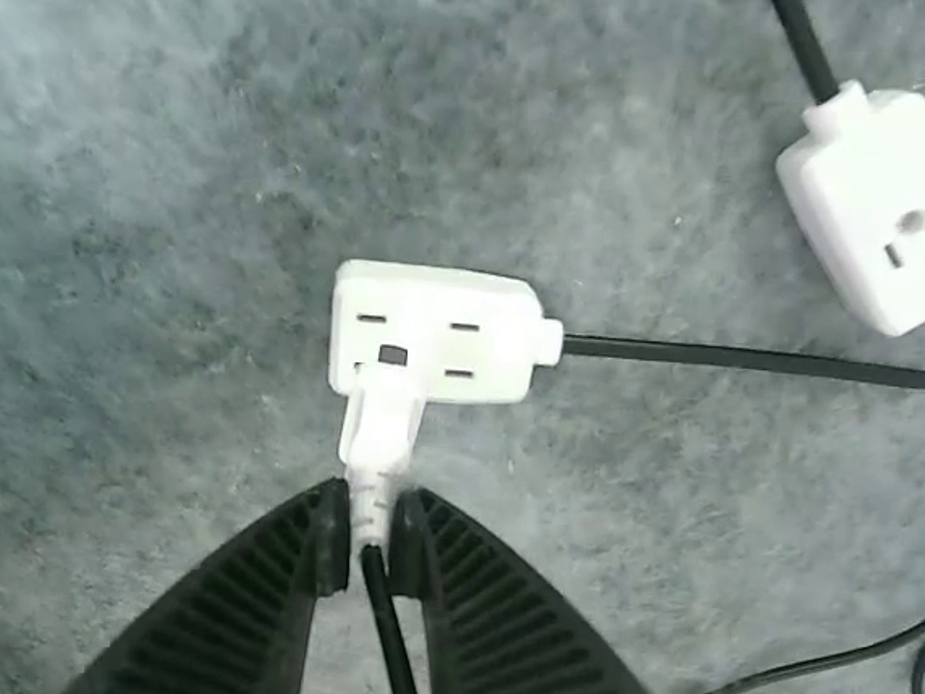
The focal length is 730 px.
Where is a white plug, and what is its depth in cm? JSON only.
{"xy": [854, 173], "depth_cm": 15.7}
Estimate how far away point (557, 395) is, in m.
0.200
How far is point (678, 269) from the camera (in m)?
0.185
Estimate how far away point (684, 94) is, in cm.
16.7
